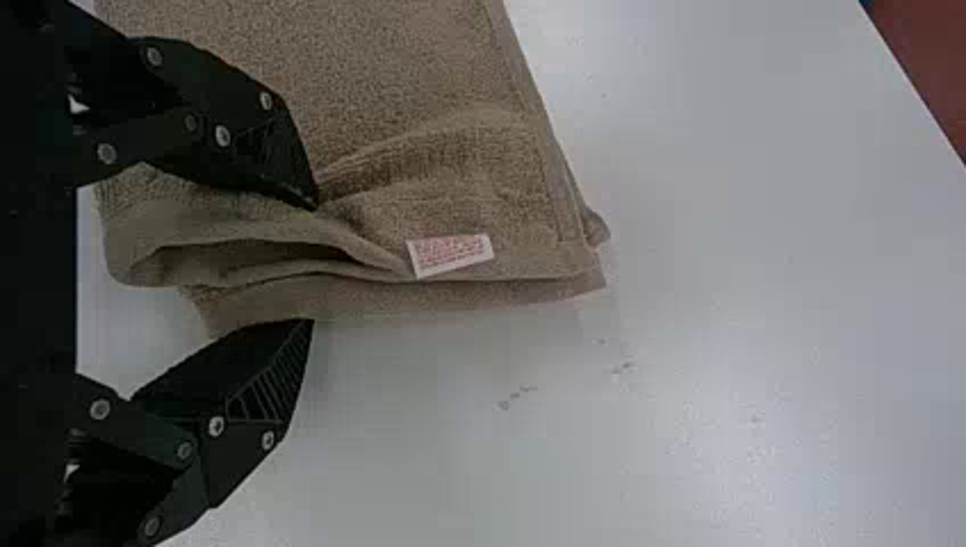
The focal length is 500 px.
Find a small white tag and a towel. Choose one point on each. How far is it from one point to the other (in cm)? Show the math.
Small white tag: at (440, 256), depth: about 18.6 cm
Towel: at (454, 226), depth: about 19.4 cm
Difference across the image: about 1.3 cm
Depth difference = 19.4 - 18.6 = 0.8 cm
Straight-line distance = sqrt(difference across the image^2 + depth difference^2) = sqrt(1.3^2 + 0.8^2) = 1.5 cm
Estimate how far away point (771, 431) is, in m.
0.219
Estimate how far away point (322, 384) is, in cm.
18.5
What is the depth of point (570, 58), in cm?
26.3
